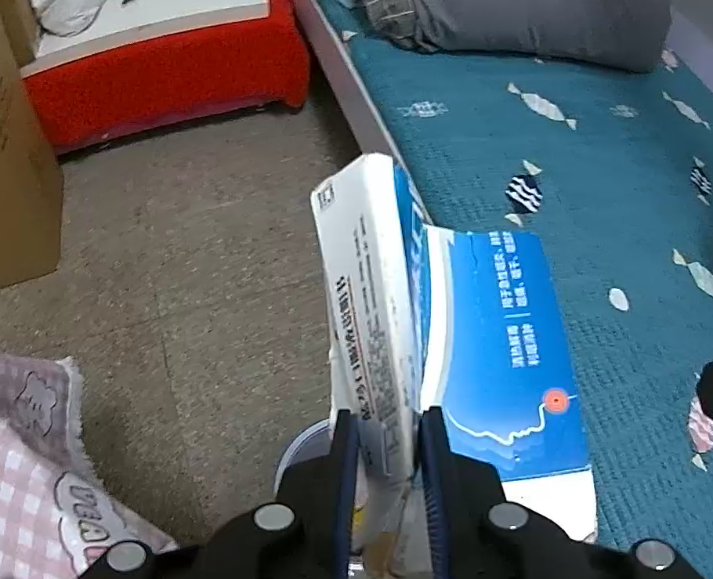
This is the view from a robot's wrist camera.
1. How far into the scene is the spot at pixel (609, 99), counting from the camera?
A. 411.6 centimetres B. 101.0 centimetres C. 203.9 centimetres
B
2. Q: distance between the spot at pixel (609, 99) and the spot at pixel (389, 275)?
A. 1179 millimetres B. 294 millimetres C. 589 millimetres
A
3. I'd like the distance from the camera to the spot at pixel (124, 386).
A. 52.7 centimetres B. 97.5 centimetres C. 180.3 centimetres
B
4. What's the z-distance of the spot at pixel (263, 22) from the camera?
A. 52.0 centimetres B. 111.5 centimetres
B
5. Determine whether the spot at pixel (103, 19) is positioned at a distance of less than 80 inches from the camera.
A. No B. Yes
B
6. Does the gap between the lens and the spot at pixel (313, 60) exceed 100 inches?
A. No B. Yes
A
